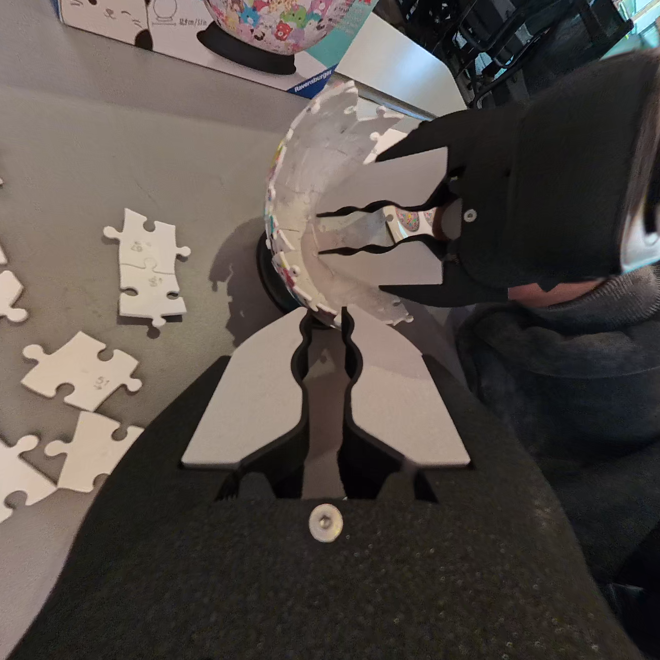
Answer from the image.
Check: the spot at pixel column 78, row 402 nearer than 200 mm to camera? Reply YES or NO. YES
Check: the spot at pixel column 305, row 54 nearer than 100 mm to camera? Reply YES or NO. NO
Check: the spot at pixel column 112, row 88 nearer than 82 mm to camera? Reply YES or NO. NO
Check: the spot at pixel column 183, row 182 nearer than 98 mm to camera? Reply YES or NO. NO
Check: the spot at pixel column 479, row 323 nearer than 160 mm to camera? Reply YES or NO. NO
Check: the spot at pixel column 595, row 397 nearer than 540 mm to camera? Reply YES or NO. YES
